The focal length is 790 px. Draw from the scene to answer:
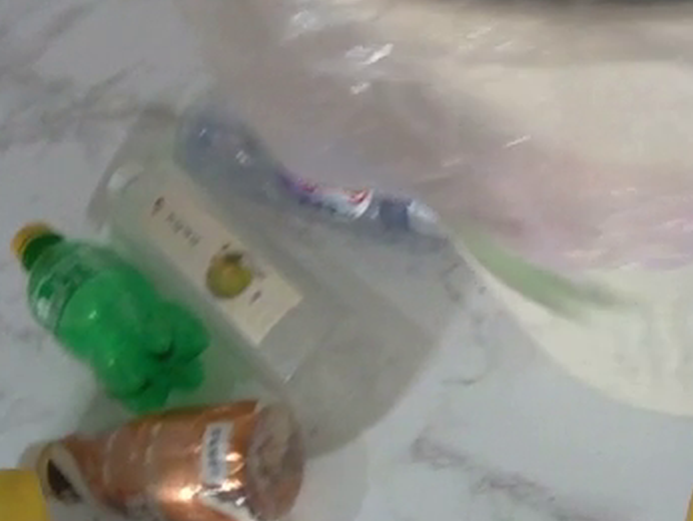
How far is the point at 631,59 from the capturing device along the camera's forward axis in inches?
4.26

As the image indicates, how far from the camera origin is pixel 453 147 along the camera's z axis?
0.142 metres

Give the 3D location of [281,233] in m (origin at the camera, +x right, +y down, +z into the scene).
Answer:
(-0.039, -0.017, 0.481)

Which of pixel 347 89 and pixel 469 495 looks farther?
pixel 469 495

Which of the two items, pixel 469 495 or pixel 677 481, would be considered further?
pixel 469 495

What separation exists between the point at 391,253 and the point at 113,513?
21.1 cm

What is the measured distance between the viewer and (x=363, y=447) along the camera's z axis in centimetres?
40.8

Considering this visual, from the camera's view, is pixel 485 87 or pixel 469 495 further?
pixel 469 495

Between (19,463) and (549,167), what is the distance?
1.428ft

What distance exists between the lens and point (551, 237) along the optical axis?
0.168 metres

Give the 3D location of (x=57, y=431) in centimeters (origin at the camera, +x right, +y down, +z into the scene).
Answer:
(-17.3, 10.2, 48.1)

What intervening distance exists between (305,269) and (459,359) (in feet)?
0.359

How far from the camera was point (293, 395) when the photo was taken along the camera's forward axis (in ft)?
1.423

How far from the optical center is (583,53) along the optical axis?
0.110 metres

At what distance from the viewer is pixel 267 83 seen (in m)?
0.143

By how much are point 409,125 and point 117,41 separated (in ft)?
1.765

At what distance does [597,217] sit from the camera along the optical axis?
152mm

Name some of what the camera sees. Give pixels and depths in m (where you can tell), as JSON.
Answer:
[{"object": "copper bottle", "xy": [173, 465], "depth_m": 0.375}, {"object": "green bottle", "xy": [113, 315], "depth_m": 0.427}, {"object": "clear bottle", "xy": [205, 255]}]
